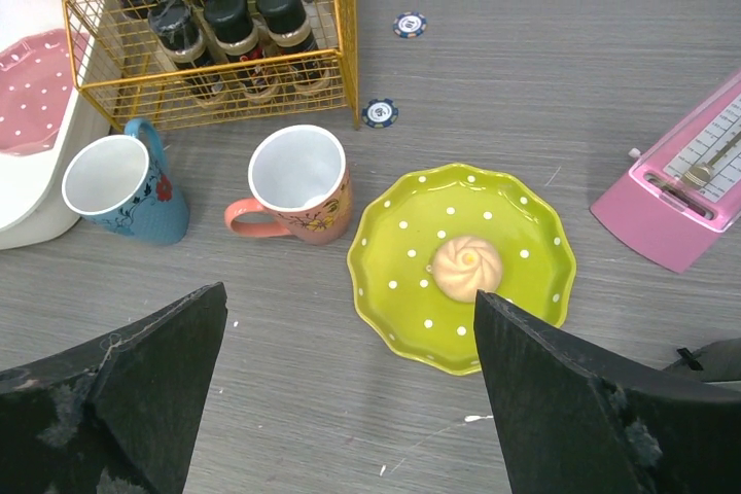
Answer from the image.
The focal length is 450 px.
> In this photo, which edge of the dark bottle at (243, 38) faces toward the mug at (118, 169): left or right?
left
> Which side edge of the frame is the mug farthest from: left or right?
right
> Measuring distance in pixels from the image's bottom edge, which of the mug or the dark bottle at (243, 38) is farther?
the dark bottle
